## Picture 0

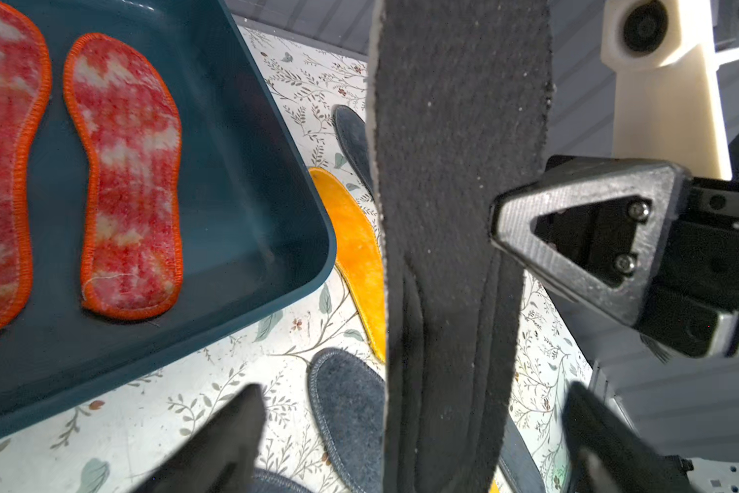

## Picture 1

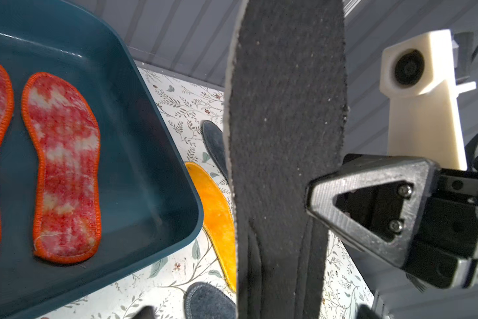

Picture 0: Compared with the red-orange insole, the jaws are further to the right in the image.
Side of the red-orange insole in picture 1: left.
